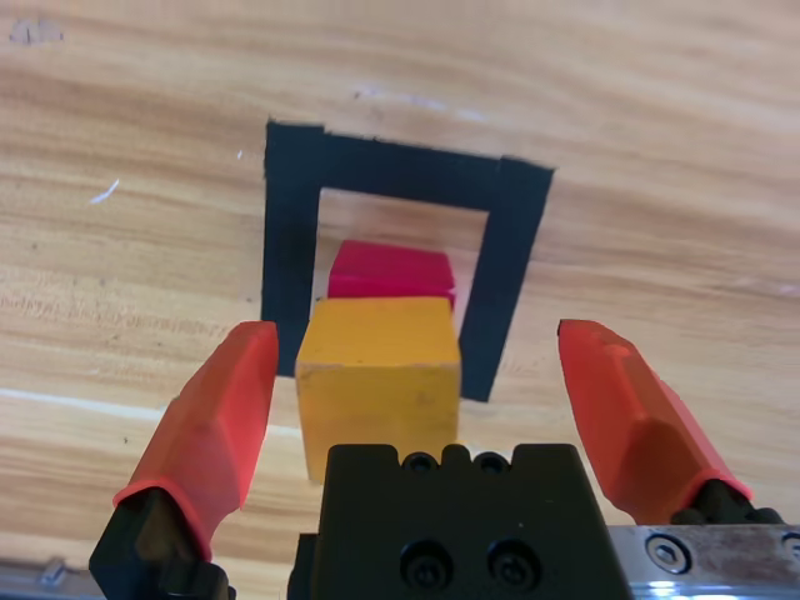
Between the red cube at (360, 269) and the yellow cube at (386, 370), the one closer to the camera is the yellow cube.
